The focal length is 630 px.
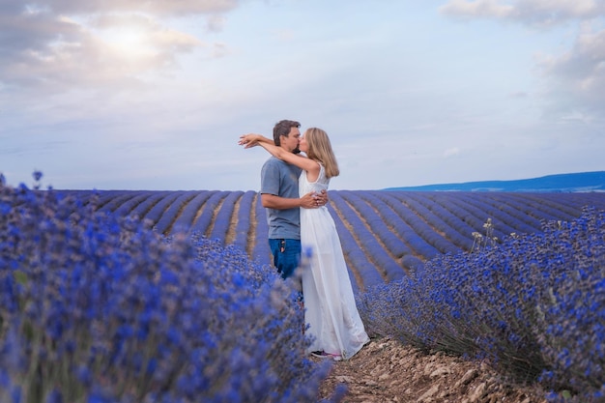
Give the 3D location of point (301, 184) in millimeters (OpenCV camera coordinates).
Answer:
(-11, -133, 4781)

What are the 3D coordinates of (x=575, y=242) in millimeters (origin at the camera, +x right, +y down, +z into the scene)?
(1408, 209, 3232)

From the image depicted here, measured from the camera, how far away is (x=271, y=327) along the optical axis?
223cm

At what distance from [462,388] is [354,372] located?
137 cm

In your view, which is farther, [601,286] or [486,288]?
[486,288]

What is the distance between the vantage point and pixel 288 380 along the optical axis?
232 cm

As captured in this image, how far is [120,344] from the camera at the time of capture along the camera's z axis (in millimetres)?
1549

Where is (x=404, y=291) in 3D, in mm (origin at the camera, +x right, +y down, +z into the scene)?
(882, 777, 5422)

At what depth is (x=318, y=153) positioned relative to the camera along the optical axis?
15.2ft

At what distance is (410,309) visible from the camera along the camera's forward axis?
508cm

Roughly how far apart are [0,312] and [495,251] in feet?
9.20

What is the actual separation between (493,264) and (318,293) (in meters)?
1.80

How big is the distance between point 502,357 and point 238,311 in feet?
6.67

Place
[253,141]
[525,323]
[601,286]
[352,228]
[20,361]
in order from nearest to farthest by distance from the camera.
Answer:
1. [20,361]
2. [601,286]
3. [525,323]
4. [253,141]
5. [352,228]

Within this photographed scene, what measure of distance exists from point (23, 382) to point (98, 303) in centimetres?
23

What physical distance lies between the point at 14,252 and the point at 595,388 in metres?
2.01

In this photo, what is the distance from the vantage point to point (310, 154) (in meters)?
4.68

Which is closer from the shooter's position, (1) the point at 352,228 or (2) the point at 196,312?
(2) the point at 196,312

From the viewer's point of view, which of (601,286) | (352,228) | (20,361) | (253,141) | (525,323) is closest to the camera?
(20,361)

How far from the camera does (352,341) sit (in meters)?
5.03

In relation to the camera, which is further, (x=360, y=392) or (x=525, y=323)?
(x=360, y=392)

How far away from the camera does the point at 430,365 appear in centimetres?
432

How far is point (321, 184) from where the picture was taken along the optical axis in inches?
185
